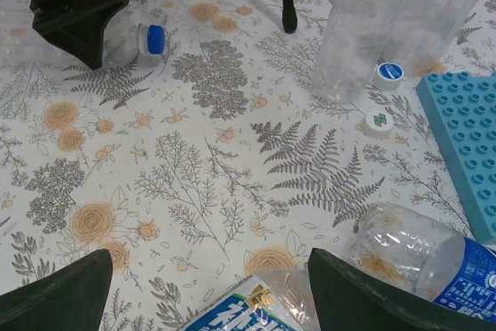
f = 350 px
Prompt: If the blue-and-white bottle label at (472, 295) were mistakenly moved to exactly where the blue cap at (155, 33) is, would it shift to the right or left?
Response: left

Prompt: Would `dist(the blue cap at (155, 33)) < dist(the blue-and-white bottle label at (472, 295))` evaluate to true, with dist measured from the camera?
Response: no

Prompt: Sweeping your eyes across from the left edge, would the blue-and-white bottle label at (472, 295) be seen before or after the midpoint?
Response: after

Prompt: Should someone behind the camera, looking the same way, grab the blue cap at (155, 33) with their left or right hand to avoid reaching across their body?
Response: left

